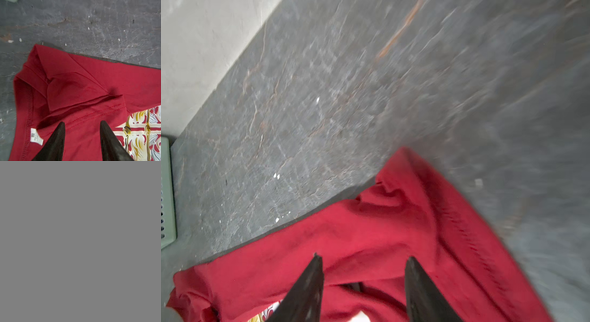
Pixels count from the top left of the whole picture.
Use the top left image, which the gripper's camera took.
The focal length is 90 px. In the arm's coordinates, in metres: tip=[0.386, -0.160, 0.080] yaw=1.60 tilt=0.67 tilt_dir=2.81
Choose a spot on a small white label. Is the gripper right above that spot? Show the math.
Small white label: pixel (36, 137)
Spot straight below the gripper: (72, 116)
Gap right in the image: about -0.054 m
Gap up in the image: about -0.027 m
Image right, in the arm's axes = (cos(yaw), sin(yaw)) = (cos(1.60), sin(1.60)) = (-0.029, 1.000)
Image up, in the arm's axes = (-sin(yaw), cos(yaw)) = (-1.000, -0.029)
Move = gap right * image right + gap up * image up = -0.054 * (-0.029, 1.000) + (-0.027) * (-1.000, -0.029) = (0.029, -0.053) m
Target = tip + move = (0.386, -0.160) + (0.029, -0.053) = (0.415, -0.213) m
Length of the move = sqrt(0.029^2 + (-0.053)^2) = 0.060 m
Lined up (within 0.02 m)? 0.060 >= 0.02, so no
